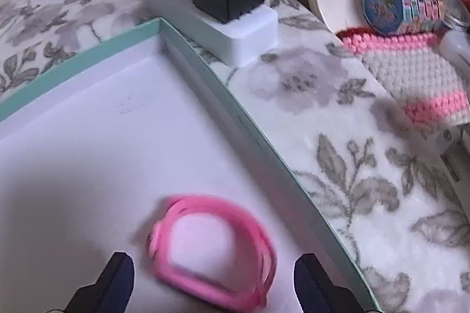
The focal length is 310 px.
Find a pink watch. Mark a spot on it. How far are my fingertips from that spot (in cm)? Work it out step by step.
Where the fingertips would meet: pixel (213, 261), depth ≈ 12.9 cm
Pink watch: pixel (239, 303), depth ≈ 13.7 cm
Ahead = object depth − fingertip depth = 13.7 − 12.9 = 0.8 cm
Right of the fingertips ≈ 1.3 cm
Down from the fingertips ≈ 2.4 cm
Total distance = √(ahead² + right² + down²) = √(0.8² + 1.3² + 2.4²) = 2.8 cm
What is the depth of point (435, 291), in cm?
13.2
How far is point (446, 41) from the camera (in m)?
0.222
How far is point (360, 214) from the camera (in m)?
0.158
